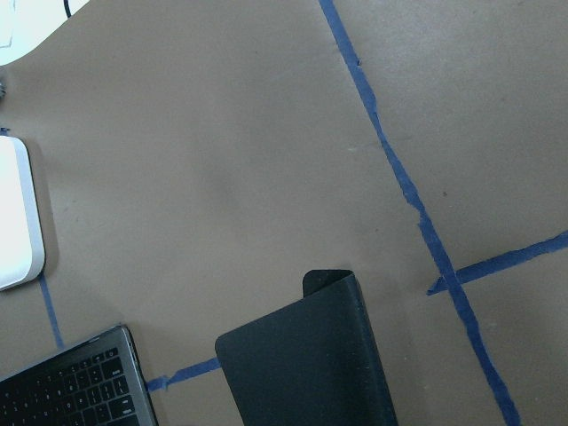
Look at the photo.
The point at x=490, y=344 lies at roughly 0.28 m from the camera.
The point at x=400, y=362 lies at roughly 0.30 m from the camera.
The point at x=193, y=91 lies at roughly 0.38 m from the camera.
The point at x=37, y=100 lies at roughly 0.47 m from the camera.
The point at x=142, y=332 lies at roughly 0.40 m from the camera.
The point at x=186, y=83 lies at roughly 0.39 m from the camera.
